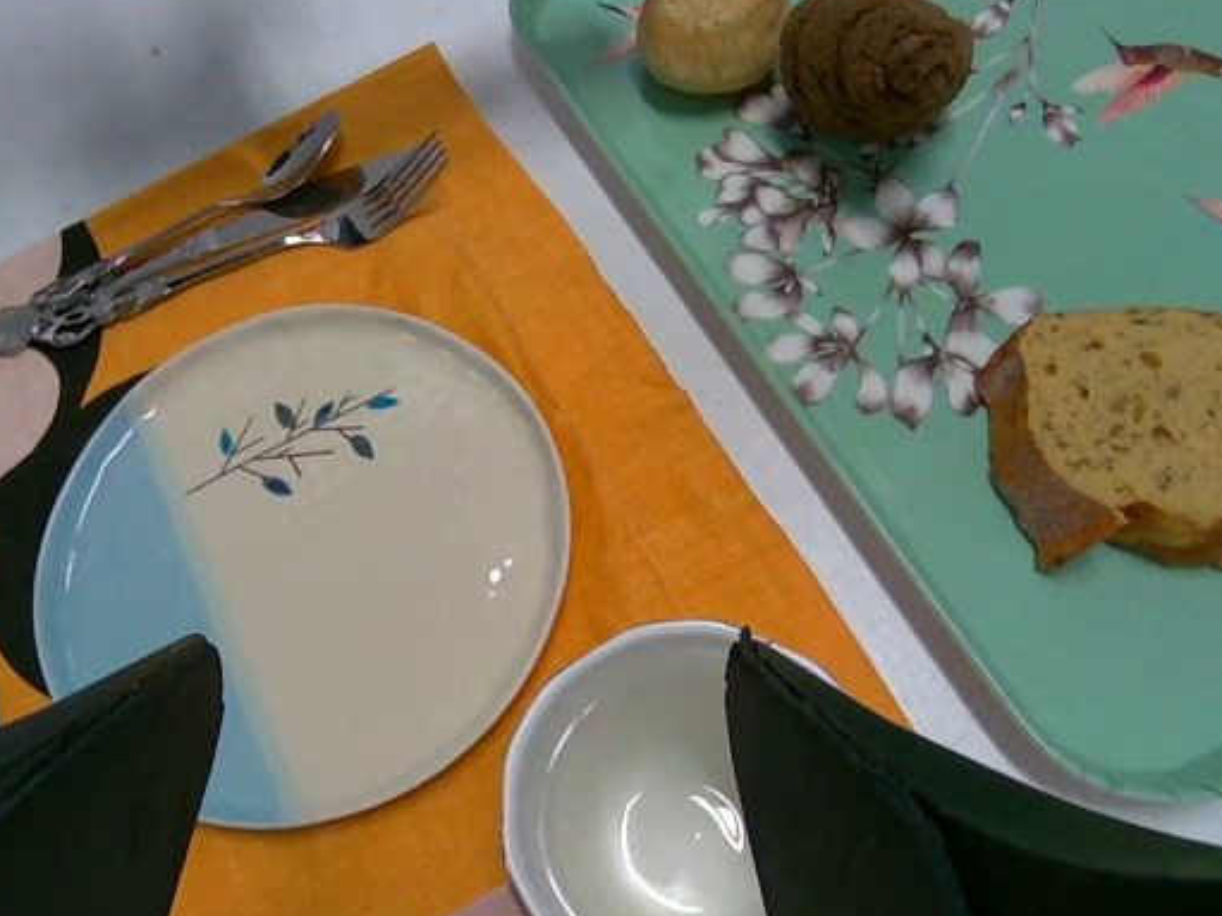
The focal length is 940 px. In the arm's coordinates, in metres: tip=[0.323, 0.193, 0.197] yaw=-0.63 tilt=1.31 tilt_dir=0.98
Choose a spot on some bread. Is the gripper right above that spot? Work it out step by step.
Bread: at (1129, 417)
Where the gripper would land: (529, 756)
Gap right in the image ≈ 0.190 m
Gap up in the image ≈ 0.123 m
Image right, in the arm's axes = (cos(yaw), sin(yaw)) = (cos(-0.63), sin(-0.63)) = (0.808, -0.589)
Image up, in the arm's axes = (-sin(yaw), cos(yaw)) = (0.589, 0.808)
Move = gap right · image right + gap up · image up = 0.190 · (0.808, -0.589) + 0.123 · (0.589, 0.808) = (0.226, -0.013) m
New position = tip + move = (0.323, 0.193) + (0.226, -0.013) = (0.549, 0.180) m
Distance to move = √(0.226² + (-0.013)²) = 0.226 m
Lined up (within 0.02 m)? 0.226 ≥ 0.02, so no
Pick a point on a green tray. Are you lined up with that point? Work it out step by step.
Green tray: at (1129, 663)
Where the gripper would land: (529, 756)
Gap right in the image ≈ 0.185 m
Gap up in the image ≈ 0.047 m
Image right, in the arm's axes = (cos(yaw), sin(yaw)) = (cos(-0.63), sin(-0.63)) = (0.808, -0.589)
Image up, in the arm's axes = (-sin(yaw), cos(yaw)) = (0.589, 0.808)
Move = gap right · image right + gap up · image up = 0.185 · (0.808, -0.589) + 0.047 · (0.589, 0.808) = (0.177, -0.071) m
New position = tip + move = (0.323, 0.193) + (0.177, -0.071) = (0.500, 0.122) m
Distance to move = √(0.177² + (-0.071)²) = 0.191 m
Lined up (within 0.02 m)? 0.191 ≥ 0.02, so no
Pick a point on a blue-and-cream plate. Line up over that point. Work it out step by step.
Blue-and-cream plate: at (328, 493)
Where the gripper would land: (529, 756)
Gap right in the image ≈ -0.090 m
Gap up in the image ≈ 0.124 m
Image right, in the arm's axes = (cos(yaw), sin(yaw)) = (cos(-0.63), sin(-0.63)) = (0.808, -0.589)
Image up, in the arm's axes = (-sin(yaw), cos(yaw)) = (0.589, 0.808)
Move = gap right · image right + gap up · image up = -0.090 · (0.808, -0.589) + 0.124 · (0.589, 0.808) = (0.000, 0.153) m
New position = tip + move = (0.323, 0.193) + (0.000, 0.153) = (0.323, 0.346) m
Distance to move = √(0.000² + 0.153²) = 0.153 m
Lined up before the move (within 0.02 m)? 0.153 ≥ 0.02, so no
